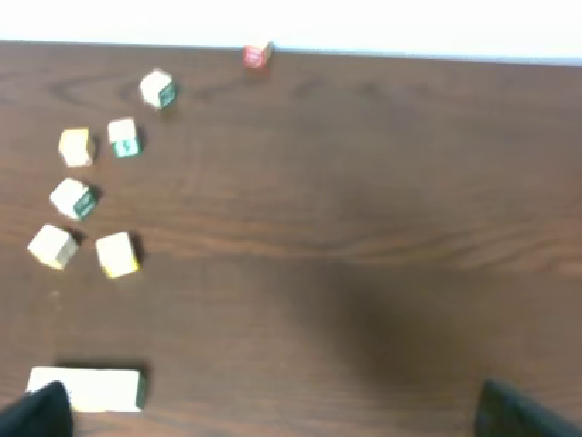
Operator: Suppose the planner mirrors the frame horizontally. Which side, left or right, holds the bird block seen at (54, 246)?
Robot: Right.
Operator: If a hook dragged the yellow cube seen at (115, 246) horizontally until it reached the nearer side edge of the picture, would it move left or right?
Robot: Left.
